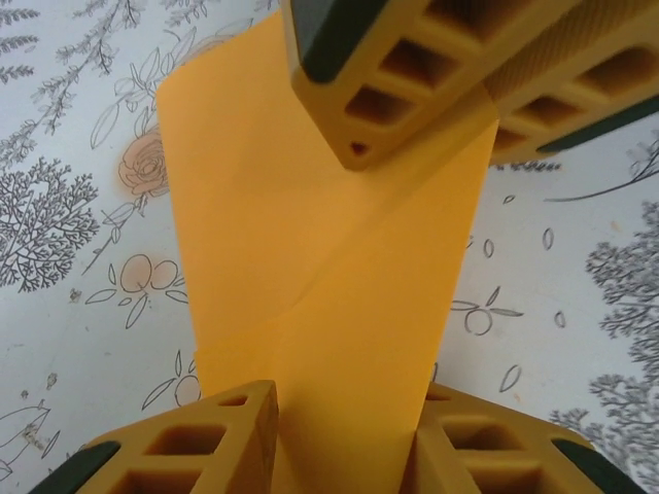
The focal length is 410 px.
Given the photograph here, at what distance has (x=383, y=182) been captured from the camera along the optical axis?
8.6cm

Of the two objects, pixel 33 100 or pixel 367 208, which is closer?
pixel 367 208

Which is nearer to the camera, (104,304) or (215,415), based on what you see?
(215,415)

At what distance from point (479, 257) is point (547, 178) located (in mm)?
31

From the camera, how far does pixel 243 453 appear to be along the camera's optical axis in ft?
0.208

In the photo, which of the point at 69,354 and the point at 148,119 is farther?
the point at 148,119

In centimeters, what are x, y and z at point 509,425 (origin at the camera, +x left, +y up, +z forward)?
(-3.1, -3.0, 6.8)

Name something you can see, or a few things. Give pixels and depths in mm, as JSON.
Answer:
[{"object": "paper", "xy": [309, 238], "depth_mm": 105}]

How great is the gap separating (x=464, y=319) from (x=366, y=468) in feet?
0.146

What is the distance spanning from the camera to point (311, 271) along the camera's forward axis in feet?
0.335

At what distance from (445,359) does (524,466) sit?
0.044 m

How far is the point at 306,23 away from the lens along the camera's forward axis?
0.054 meters

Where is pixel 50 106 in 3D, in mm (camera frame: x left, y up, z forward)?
(113, 58, 166)

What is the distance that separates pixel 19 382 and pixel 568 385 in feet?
0.504

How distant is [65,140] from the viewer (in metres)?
0.157

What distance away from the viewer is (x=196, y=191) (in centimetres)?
13.2

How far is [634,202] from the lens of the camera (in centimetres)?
10.6

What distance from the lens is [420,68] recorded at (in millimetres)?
58
